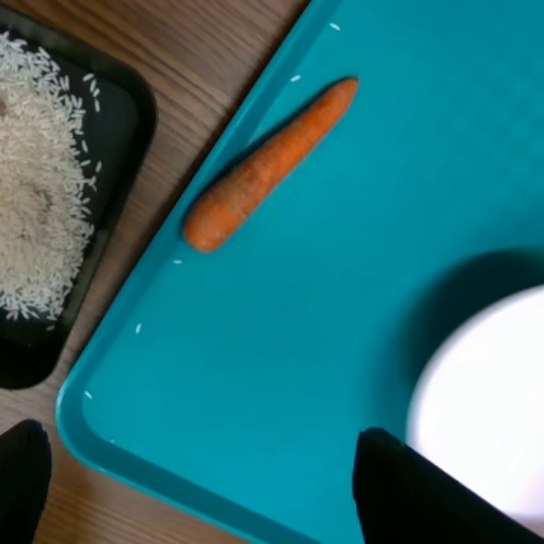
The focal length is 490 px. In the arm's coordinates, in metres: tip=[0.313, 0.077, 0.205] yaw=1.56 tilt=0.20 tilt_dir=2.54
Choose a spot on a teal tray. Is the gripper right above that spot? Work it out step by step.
Teal tray: pixel (490, 183)
Spot straight below the gripper: (163, 234)
Offset right in the picture ≈ 0.206 m
Offset up in the picture ≈ 0.028 m
Picture right, in the arm's axes = (cos(yaw), sin(yaw)) = (cos(1.56), sin(1.56)) = (0.011, 1.000)
Picture up, in the arm's axes = (-sin(yaw), cos(yaw)) = (-1.000, 0.011)
Move = offset right · picture right + offset up · picture up = 0.206 · (0.011, 1.000) + 0.028 · (-1.000, 0.011) = (-0.026, 0.206) m
Target = tip + move = (0.313, 0.077) + (-0.026, 0.206) = (0.287, 0.283) m
Distance to move = √((-0.026)² + 0.206²) = 0.208 m
Lined up (within 0.02 m)? 0.208 ≥ 0.02, so no
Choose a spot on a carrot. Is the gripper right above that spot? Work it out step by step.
Carrot: pixel (230, 198)
Spot straight below the gripper: (163, 234)
Offset right in the picture ≈ 0.036 m
Offset up in the picture ≈ 0.022 m
Picture right, in the arm's axes = (cos(yaw), sin(yaw)) = (cos(1.56), sin(1.56)) = (0.011, 1.000)
Picture up, in the arm's axes = (-sin(yaw), cos(yaw)) = (-1.000, 0.011)
Move = offset right · picture right + offset up · picture up = 0.036 · (0.011, 1.000) + 0.022 · (-1.000, 0.011) = (-0.022, 0.036) m
Target = tip + move = (0.313, 0.077) + (-0.022, 0.036) = (0.291, 0.113) m
Distance to move = √((-0.022)² + 0.036²) = 0.042 m
Lined up (within 0.02 m)? 0.042 ≥ 0.02, so no
